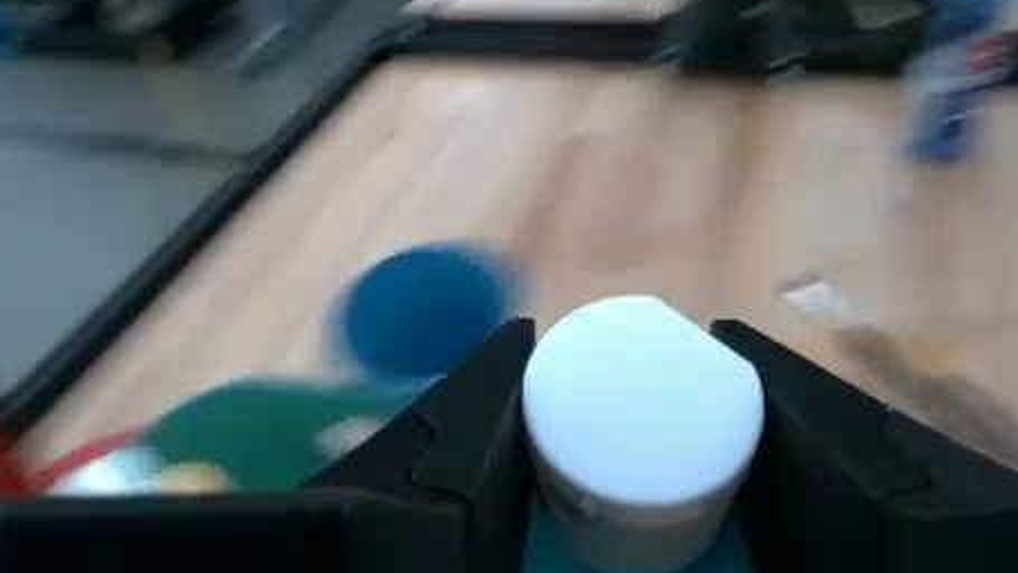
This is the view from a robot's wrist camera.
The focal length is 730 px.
The real-world width of the white cap is close to 0.025 m.
In camera coordinates, the white cap has a depth of 0.079 m.
